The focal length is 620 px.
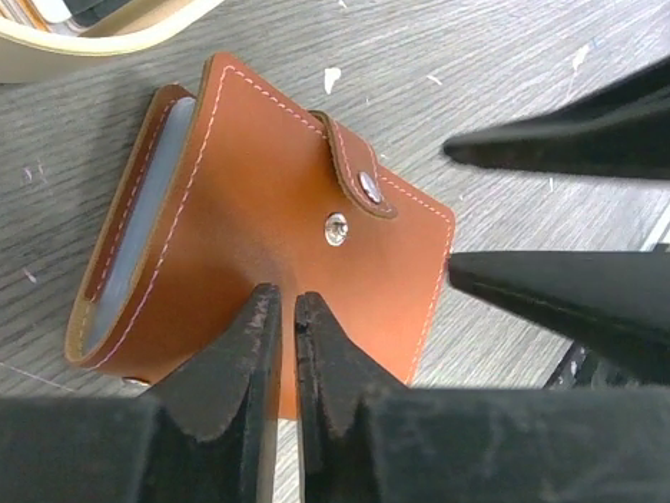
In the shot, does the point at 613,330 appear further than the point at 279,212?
No

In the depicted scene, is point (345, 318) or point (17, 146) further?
point (345, 318)

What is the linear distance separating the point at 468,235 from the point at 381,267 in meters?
0.109

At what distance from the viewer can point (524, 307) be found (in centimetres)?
14.5

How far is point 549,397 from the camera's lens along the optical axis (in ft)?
0.116

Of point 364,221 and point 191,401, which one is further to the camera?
point 364,221

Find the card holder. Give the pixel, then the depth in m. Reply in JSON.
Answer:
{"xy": [261, 217], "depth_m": 0.145}

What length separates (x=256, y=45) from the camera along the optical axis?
7.00 inches

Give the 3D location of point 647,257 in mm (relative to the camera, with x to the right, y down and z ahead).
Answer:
(79, 1, 161)

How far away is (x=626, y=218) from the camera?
445 mm

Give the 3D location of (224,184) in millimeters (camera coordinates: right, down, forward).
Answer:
(-25, -15, 136)

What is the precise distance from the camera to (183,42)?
15.9 cm

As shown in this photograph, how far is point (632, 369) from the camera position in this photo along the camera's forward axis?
0.419ft

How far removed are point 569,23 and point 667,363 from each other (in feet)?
0.961

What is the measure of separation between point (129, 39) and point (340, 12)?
0.402 ft

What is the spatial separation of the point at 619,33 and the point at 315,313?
1.312 feet

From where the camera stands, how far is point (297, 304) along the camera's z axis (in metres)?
0.125

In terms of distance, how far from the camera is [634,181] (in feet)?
0.384
